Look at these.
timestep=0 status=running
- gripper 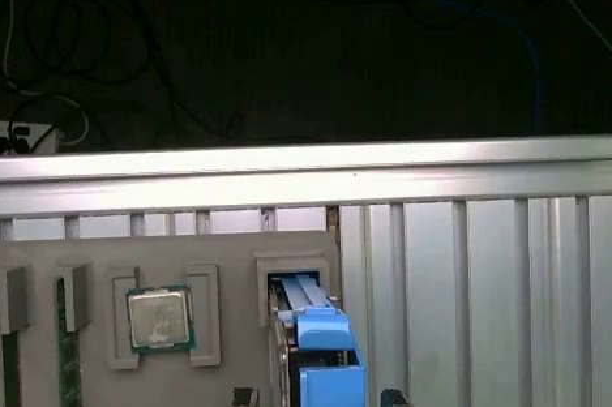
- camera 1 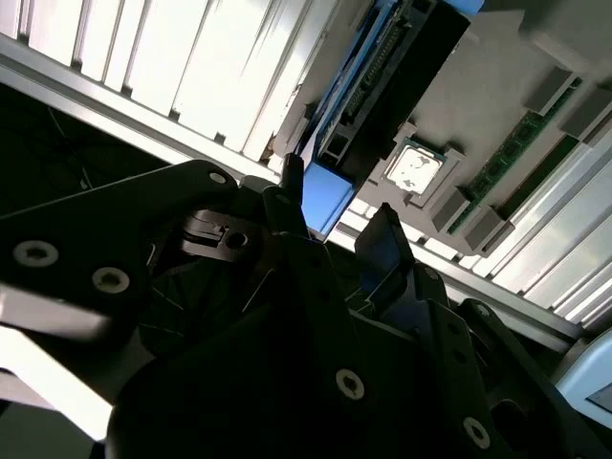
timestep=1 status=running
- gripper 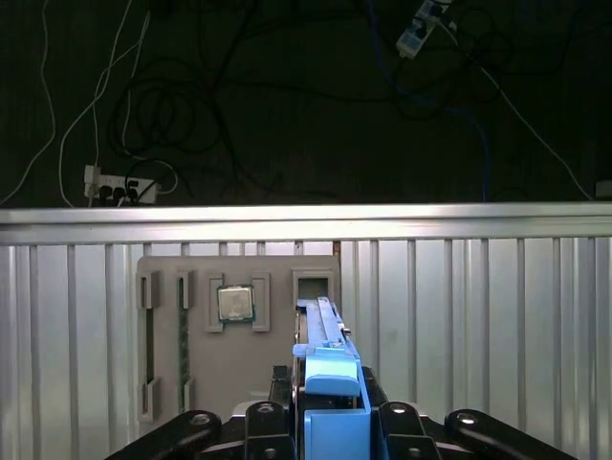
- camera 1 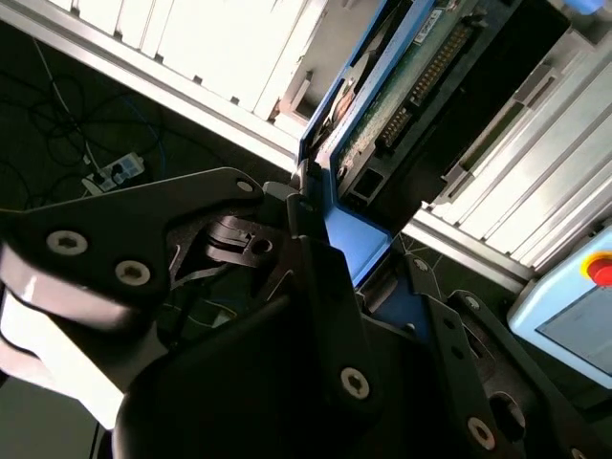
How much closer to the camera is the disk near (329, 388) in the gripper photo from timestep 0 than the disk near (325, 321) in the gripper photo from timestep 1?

0.029 m

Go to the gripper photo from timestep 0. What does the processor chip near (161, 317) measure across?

about 0.035 m

